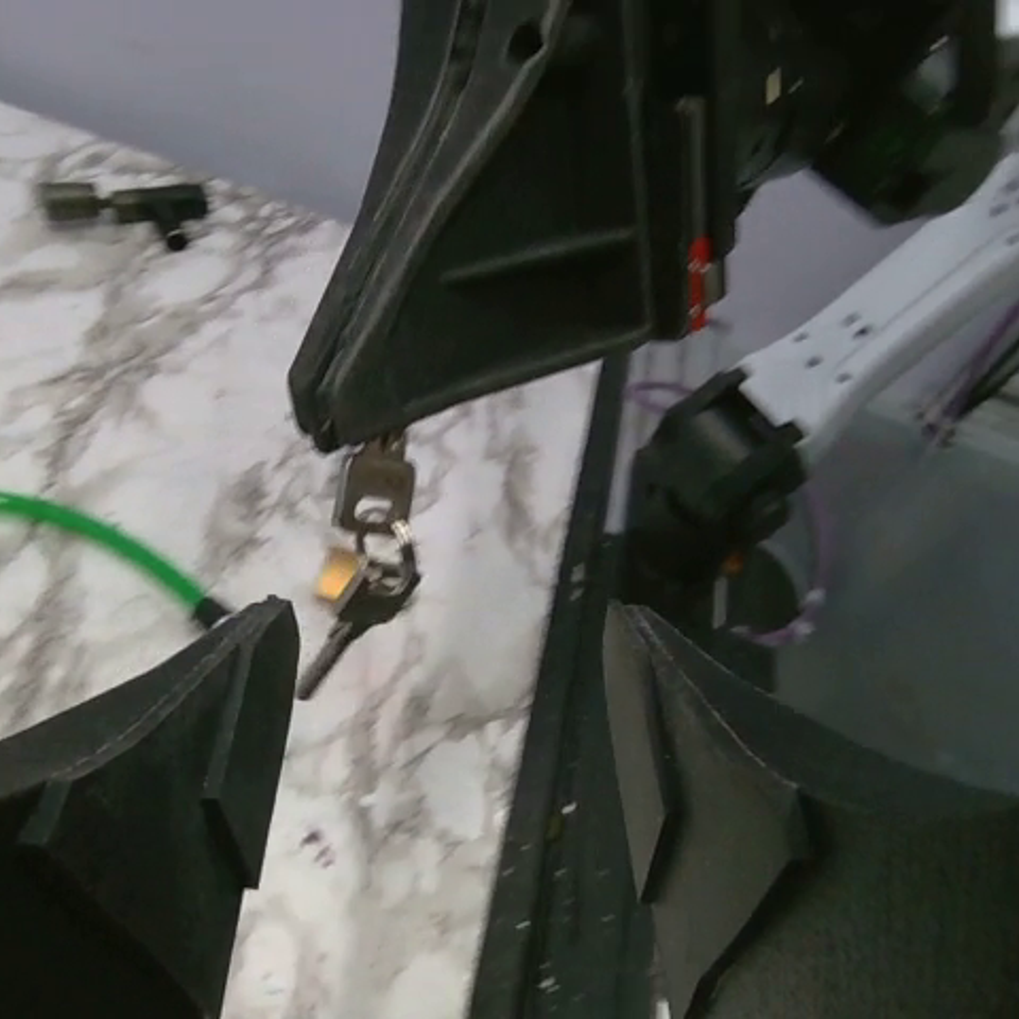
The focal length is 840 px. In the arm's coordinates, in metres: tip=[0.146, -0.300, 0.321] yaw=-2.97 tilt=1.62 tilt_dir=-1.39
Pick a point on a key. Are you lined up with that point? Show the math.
Key: at (370, 485)
Spot straight below the gripper: (295, 1016)
Offset right in the image ≈ -0.017 m (measured parallel to the ground, though from here the point appears right of the landing spot)
Offset up in the image ≈ 0.027 m
Image right, in the arm's axes = (cos(yaw), sin(yaw)) = (cos(-2.97), sin(-2.97)) = (-0.985, -0.171)
Image up, in the arm's axes = (-sin(yaw), cos(yaw)) = (0.171, -0.985)
Move = offset right * image right + offset up * image up = -0.017 * (-0.985, -0.171) + 0.027 * (0.171, -0.985) = (0.021, -0.024) m
New position = tip + move = (0.146, -0.300) + (0.021, -0.024) = (0.167, -0.324) m
Distance to move = sqrt(0.021^2 + (-0.024)^2) = 0.032 m
Lined up (within 0.02 m)? 0.032 >= 0.02, so no
